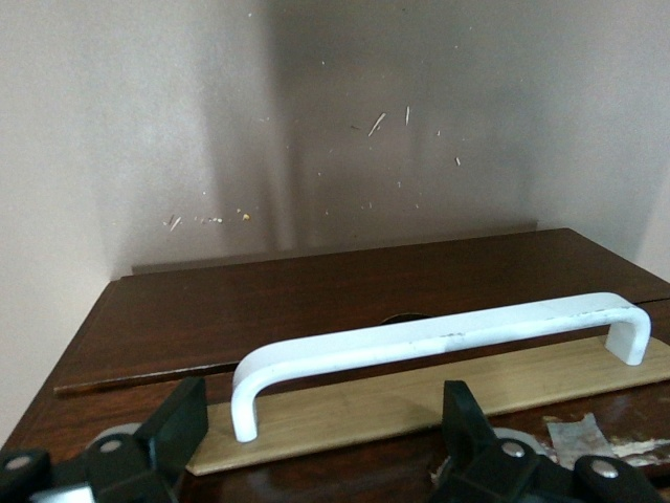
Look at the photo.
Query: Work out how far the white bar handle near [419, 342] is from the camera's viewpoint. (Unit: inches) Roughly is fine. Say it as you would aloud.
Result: six inches
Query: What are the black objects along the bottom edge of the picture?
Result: The robot's gripper fingers
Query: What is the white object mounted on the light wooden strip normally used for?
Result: It is normally gripped to pull something open or move it.
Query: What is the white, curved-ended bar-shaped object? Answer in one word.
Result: Handle
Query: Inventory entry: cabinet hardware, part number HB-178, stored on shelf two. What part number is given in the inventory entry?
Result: HB-178
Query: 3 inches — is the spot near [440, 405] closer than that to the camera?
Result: no
